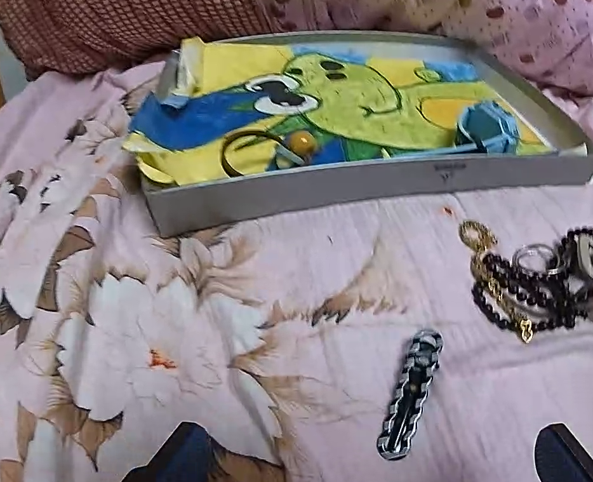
Looking at this photo, what's the depth of the shallow grey tray located at (374,185)? Answer in a sentence. The shallow grey tray located at (374,185) has a depth from the camera of 23.1 cm.
Depth difference? the pink floral sheet located at (63,318) vs. the point at (429,456). Answer in a sentence. Taking the point at (429,456) as the reference, the pink floral sheet located at (63,318) is farther away by 3.5 cm.
Can you tell me which is farther away, the blue watch located at (485,127) or the point at (318,222)? Answer in a sentence. Measured from the camera, the farther of the blue watch located at (485,127) and the point at (318,222) is the blue watch located at (485,127).
how far is the pink floral sheet located at (63,318) from the blue watch located at (485,127) in real life
Answer in a sentence. The 3D distance between the blue watch located at (485,127) and the pink floral sheet located at (63,318) comes to 29.3 cm.
What's the distance from my viewpoint to the point at (580,173)? Answer in a sentence. The depth of the point at (580,173) is 25.7 cm.
please estimate depth for the point at (397,217)
Answer in a sentence. The z-distance from the camera to the point at (397,217) is 22.7 cm.
How far back from the lens is the point at (213,30)? Answer in a sentence. The point at (213,30) is at a depth of 41.4 cm.
